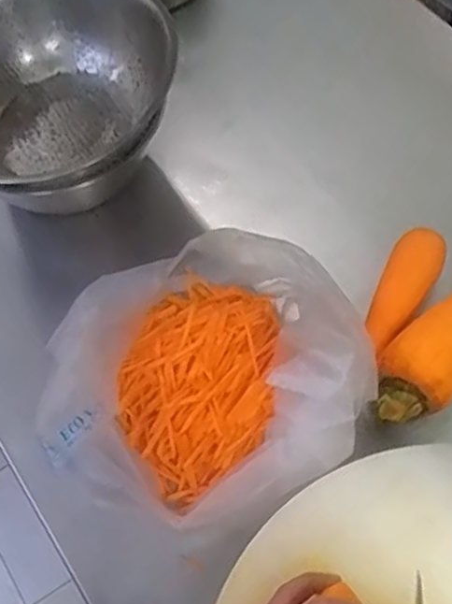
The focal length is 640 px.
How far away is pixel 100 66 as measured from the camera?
0.721 meters

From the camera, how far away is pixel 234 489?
49.3 centimetres

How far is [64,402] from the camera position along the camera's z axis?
520 mm

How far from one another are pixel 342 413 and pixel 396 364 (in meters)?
0.105

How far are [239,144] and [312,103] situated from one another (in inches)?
3.59

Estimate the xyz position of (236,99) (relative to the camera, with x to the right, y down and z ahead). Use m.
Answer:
(0.011, -0.225, 0.747)

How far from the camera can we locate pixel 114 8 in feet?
2.247

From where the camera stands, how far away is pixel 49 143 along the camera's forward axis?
68.2cm

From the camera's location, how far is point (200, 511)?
49.6 cm

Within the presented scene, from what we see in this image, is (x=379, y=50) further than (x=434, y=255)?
Yes

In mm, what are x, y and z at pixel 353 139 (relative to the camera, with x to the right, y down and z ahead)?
(145, -183, 761)

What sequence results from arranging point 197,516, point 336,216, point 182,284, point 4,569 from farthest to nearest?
point 4,569
point 336,216
point 182,284
point 197,516

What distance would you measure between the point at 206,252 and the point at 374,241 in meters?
0.296

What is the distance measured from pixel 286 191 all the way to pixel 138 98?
196mm

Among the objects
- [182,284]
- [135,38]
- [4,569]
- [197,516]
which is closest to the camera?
[197,516]

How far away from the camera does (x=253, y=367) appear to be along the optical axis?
0.550 metres

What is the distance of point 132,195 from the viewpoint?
704 mm

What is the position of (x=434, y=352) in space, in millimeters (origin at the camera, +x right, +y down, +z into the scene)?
(175, 44, 546)

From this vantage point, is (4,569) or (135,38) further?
(4,569)

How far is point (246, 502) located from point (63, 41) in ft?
1.745

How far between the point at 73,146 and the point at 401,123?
0.367 meters

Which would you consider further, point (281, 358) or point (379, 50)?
point (379, 50)

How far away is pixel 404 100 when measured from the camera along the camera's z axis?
746 mm
